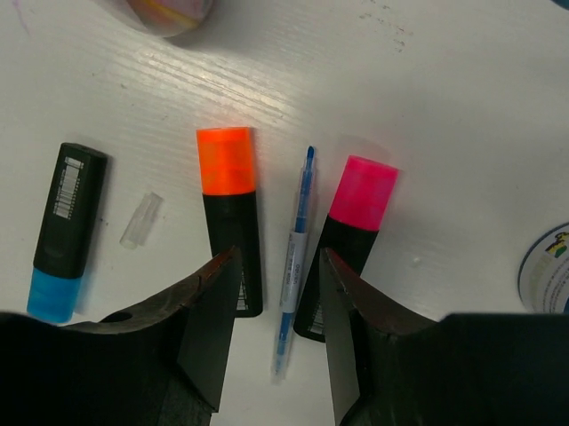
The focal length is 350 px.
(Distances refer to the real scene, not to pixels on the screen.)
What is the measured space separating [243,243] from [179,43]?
10.5 centimetres

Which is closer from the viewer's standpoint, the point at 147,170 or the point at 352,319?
the point at 352,319

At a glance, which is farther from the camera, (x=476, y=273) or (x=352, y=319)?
(x=476, y=273)

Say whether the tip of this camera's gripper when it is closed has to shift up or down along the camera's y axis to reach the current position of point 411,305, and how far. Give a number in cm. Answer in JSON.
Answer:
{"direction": "down", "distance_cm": 3.6}

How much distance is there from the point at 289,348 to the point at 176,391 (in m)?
0.15

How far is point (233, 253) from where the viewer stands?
13.5cm

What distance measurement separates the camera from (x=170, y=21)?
146 mm

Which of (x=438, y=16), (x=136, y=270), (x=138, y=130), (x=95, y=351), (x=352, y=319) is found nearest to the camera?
(x=95, y=351)

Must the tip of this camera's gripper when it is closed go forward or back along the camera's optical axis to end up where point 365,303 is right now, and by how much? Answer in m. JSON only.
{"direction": "back", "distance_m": 0.064}

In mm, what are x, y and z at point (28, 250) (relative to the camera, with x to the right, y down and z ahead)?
(-158, 24, 206)

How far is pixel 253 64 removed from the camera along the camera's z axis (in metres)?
0.17

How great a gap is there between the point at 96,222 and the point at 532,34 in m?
0.24

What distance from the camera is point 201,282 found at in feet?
0.33

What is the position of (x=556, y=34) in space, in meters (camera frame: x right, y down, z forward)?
(0.121, -0.081, 0.159)

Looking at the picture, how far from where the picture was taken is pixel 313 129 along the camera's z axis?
0.581 ft

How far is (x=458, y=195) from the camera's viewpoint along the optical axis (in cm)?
18.1

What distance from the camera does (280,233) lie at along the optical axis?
0.633 feet

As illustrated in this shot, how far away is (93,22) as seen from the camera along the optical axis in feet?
0.56

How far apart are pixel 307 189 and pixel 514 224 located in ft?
0.36

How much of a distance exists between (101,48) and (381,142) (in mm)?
149

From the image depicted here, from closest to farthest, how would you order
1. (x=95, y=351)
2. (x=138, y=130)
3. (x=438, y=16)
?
1. (x=95, y=351)
2. (x=438, y=16)
3. (x=138, y=130)

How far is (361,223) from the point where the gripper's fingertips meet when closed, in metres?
0.05

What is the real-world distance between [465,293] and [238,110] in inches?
6.27

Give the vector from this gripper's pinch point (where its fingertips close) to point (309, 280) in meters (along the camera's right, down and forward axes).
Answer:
(0.015, 0.019, 0.040)

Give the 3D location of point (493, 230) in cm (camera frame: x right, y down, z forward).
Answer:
(10.7, 1.1, 18.4)

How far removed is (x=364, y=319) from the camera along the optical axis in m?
0.07
